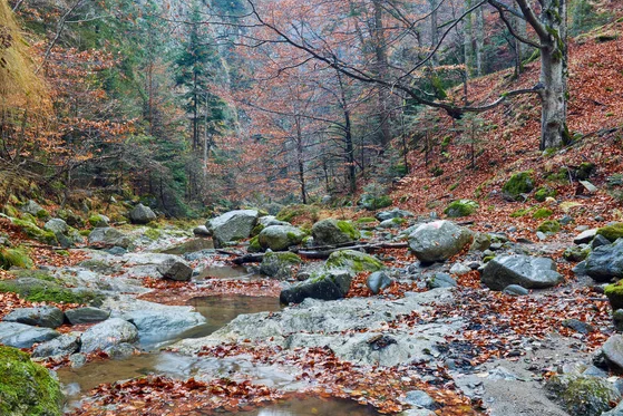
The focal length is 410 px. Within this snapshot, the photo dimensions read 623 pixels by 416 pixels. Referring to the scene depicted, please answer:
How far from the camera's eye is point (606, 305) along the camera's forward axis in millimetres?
4787

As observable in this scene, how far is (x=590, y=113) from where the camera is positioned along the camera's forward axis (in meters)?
14.0

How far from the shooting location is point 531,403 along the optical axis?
10.8 ft

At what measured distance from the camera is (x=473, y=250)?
8551 millimetres

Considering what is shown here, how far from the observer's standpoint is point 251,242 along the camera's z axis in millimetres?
14109

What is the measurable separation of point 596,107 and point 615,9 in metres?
14.1

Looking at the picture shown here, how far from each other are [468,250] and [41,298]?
816 cm

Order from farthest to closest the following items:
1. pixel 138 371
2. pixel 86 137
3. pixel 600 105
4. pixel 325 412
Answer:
pixel 86 137
pixel 600 105
pixel 138 371
pixel 325 412

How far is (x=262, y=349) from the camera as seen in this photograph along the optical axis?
5364 mm

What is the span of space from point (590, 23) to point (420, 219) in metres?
18.9

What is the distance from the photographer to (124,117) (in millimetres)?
16837

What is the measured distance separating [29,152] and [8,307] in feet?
31.7

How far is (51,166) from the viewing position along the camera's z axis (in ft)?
50.7

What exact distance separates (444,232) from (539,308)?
356 centimetres

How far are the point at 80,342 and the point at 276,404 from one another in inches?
126

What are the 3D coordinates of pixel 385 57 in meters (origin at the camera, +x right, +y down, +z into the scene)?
(3.24, -6.62, 17.82)

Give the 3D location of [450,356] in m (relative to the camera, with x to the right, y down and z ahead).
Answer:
(1.49, 1.59, 4.38)

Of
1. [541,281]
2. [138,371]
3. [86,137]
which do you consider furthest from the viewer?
[86,137]

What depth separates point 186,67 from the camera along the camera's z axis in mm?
30063

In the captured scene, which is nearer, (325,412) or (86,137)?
(325,412)

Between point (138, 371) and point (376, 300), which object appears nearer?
point (138, 371)

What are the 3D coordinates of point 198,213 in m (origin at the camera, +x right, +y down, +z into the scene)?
(-7.53, 0.37, 27.33)
